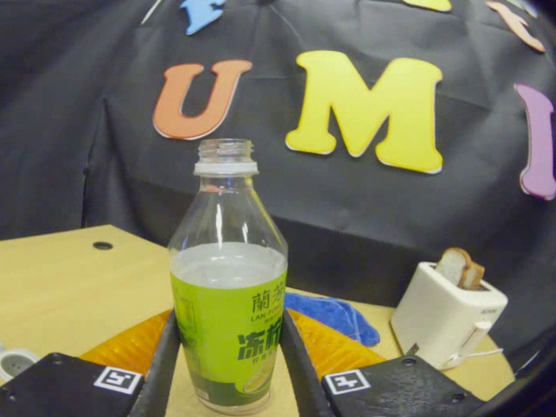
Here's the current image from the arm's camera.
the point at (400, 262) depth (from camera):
499mm.
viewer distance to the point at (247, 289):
102mm.
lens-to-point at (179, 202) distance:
693mm.
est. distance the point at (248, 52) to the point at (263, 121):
292mm.
